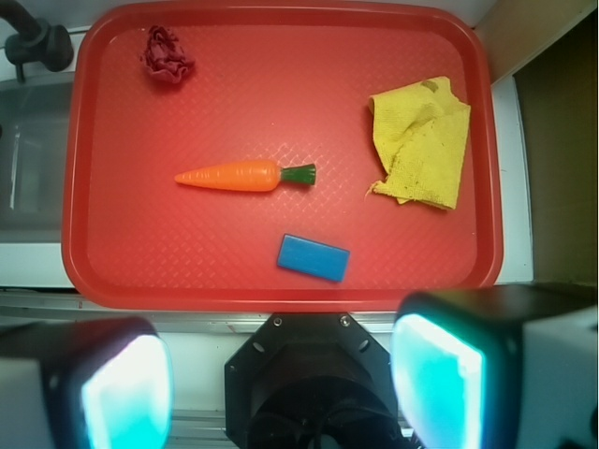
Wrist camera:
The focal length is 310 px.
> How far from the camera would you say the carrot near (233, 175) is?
Approx. 27.1 centimeters.
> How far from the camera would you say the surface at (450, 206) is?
Approx. 28.0 centimeters.
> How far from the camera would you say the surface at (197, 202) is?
Approx. 28.9 centimeters.
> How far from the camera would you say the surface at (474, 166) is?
Approx. 29.7 centimeters.
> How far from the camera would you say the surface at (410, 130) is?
Approx. 28.7 centimeters.
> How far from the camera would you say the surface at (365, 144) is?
Approx. 29.7 centimeters.
